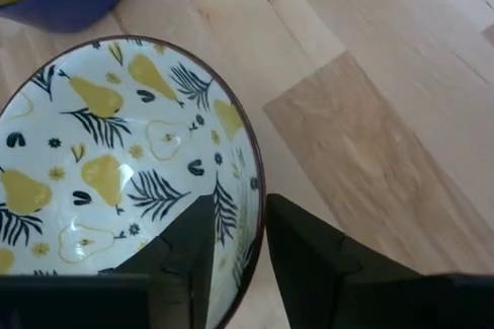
<question>To push the patterned bowl at x=121, y=139 out of the shot without it ever being centred, should the camera turn right or left?</question>
<answer>Right</answer>
<question>After turning this image 90 degrees to the right, is the patterned bowl at x=121, y=139 in the top or bottom half?</question>
<answer>Top</answer>
